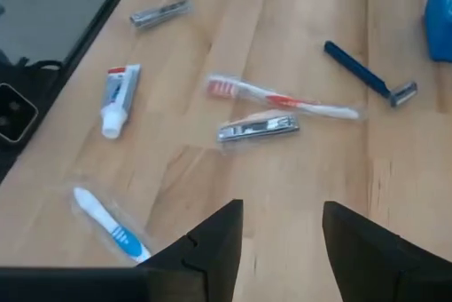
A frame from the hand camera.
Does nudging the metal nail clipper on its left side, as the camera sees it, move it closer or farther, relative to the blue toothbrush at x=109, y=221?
Farther
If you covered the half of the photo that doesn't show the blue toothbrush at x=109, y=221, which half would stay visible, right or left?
Left
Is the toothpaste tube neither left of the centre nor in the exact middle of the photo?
No
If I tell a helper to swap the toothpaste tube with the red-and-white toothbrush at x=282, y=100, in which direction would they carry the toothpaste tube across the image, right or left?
Right
